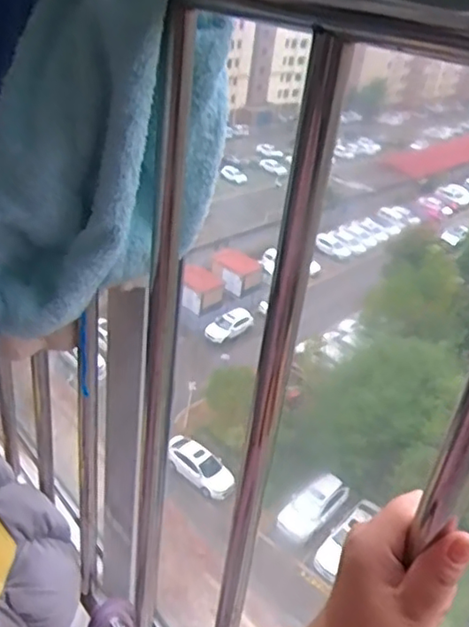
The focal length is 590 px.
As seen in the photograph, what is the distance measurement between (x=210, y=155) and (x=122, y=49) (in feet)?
0.41

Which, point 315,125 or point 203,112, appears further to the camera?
point 203,112

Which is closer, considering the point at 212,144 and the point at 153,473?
the point at 212,144

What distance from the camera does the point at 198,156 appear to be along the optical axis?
0.45 m

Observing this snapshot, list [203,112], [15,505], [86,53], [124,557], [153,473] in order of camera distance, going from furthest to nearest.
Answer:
[124,557], [15,505], [153,473], [203,112], [86,53]

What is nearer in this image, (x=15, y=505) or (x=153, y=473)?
(x=153, y=473)

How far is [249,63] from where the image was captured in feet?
1.96

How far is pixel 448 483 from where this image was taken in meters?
0.31

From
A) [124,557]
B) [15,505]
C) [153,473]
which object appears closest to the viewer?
[153,473]

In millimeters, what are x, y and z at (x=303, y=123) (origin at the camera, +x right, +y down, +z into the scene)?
(36, -100, 306)

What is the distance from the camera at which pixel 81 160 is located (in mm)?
384

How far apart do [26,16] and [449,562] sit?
0.42 meters

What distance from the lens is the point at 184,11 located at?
361 millimetres

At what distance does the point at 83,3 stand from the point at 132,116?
75mm

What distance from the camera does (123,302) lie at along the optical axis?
2.249ft

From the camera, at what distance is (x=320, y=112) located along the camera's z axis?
0.30m

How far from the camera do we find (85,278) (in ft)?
1.34

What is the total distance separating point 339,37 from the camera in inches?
11.04

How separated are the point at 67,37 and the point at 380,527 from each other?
0.35 metres

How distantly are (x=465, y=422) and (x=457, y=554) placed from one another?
75 millimetres

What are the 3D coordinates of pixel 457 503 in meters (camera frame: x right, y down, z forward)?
(0.113, 0.096, 0.310)

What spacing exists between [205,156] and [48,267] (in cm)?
14.9

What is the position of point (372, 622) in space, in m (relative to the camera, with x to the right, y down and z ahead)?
(0.072, 0.161, 0.322)
